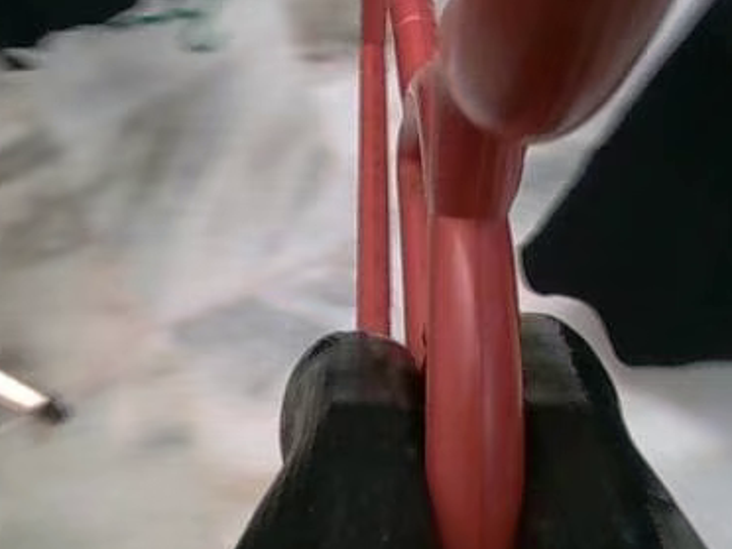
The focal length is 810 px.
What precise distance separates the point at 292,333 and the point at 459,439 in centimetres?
81.3

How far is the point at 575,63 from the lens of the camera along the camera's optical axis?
0.06 metres

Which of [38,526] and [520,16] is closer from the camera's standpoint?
[520,16]

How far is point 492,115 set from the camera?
66 millimetres

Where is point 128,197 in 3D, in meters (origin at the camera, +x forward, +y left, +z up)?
(1.005, 0.291, 0.094)

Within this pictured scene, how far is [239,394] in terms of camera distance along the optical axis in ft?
2.84

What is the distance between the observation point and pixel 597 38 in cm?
6.1

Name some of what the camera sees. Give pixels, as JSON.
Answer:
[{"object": "red hanger", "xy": [469, 345]}]

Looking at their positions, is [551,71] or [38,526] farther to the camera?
[38,526]

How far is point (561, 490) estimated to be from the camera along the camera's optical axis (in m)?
0.06

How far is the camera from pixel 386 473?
6.2cm

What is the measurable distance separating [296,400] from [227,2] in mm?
1066

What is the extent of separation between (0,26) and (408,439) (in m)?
1.05

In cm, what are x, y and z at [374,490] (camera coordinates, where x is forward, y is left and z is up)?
(6.0, -0.1, -1.7)

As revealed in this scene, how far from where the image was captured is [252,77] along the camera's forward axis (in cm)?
100.5

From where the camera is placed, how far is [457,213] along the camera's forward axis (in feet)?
0.23

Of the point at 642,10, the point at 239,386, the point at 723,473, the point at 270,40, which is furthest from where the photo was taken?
the point at 270,40

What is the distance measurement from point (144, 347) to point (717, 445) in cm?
61.7
